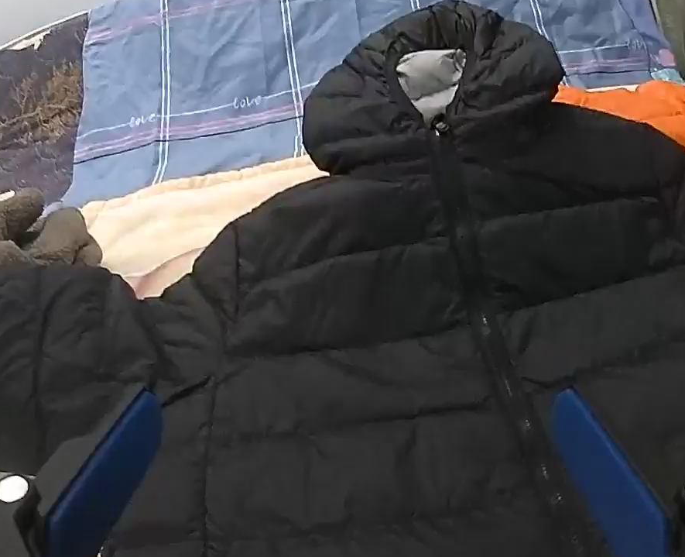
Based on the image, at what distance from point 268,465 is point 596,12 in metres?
1.27

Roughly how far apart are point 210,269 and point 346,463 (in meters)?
0.21

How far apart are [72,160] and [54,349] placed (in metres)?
0.93

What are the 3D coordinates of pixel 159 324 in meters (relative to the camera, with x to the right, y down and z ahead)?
(-0.150, 0.038, 0.370)

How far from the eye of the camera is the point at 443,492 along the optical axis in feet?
0.74

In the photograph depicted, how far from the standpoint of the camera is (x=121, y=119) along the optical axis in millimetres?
1012

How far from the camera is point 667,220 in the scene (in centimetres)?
32.6

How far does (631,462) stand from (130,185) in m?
1.03

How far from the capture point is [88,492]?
0.250 ft

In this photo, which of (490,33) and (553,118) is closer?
(553,118)

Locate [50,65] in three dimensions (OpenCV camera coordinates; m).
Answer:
(-0.823, -0.580, 1.048)

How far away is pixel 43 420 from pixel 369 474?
0.23 metres

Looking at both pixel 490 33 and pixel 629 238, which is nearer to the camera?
pixel 629 238

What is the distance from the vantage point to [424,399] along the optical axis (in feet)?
0.92

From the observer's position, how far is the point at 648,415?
0.22m

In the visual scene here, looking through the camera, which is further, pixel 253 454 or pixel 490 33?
pixel 490 33

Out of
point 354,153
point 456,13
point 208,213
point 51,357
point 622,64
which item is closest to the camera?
point 51,357

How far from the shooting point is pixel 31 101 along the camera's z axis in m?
1.07

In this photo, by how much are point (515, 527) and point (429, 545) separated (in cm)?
4.3

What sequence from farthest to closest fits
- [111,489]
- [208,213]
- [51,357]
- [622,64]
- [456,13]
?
[622,64]
[208,213]
[456,13]
[51,357]
[111,489]

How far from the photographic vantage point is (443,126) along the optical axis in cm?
35.6

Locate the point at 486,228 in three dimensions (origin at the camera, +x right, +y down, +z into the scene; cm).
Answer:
(10.5, -3.6, 33.6)

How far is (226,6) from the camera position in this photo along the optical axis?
1018 millimetres
